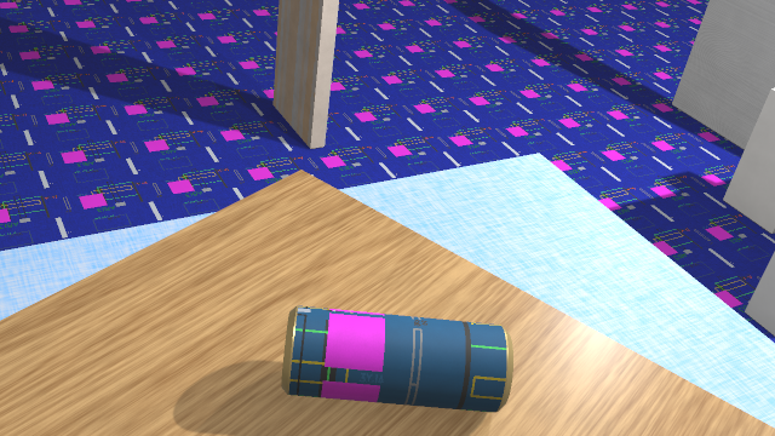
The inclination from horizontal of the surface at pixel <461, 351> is 29 deg.
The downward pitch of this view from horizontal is 34 deg.
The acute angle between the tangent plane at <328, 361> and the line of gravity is 33 deg.
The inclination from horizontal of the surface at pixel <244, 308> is 0 deg.
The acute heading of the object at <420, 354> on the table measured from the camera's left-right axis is 0 deg.
